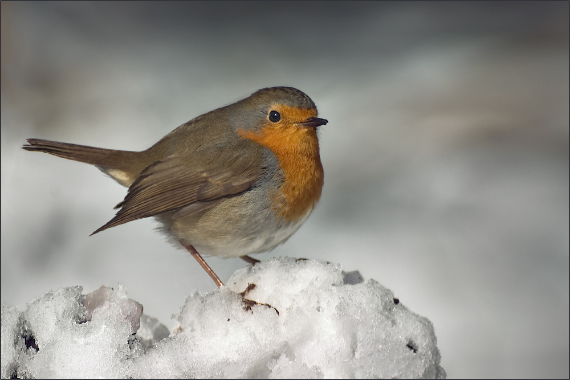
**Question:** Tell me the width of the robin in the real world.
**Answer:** 3.0in.

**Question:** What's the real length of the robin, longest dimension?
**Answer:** 5.0in.

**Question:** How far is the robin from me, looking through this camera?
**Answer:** 12.8in.

